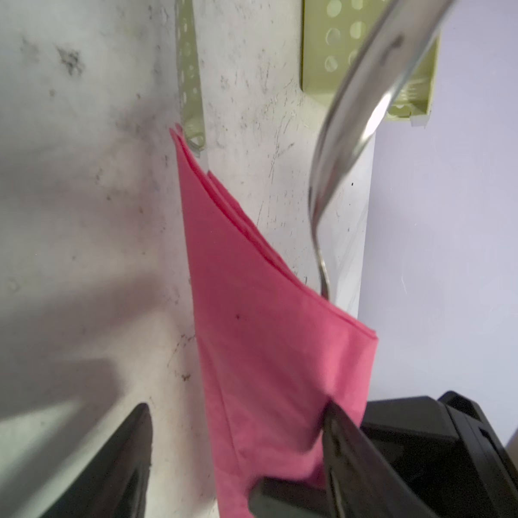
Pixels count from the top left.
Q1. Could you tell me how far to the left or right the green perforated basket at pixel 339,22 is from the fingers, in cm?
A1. 7 cm to the right

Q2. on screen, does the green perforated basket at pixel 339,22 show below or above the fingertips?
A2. above

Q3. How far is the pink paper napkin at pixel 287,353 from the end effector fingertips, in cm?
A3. 3 cm

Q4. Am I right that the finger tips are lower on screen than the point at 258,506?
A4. no

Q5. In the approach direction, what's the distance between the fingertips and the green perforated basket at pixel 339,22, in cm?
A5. 17 cm

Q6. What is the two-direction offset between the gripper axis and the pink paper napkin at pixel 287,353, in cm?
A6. 2 cm to the right; 2 cm up

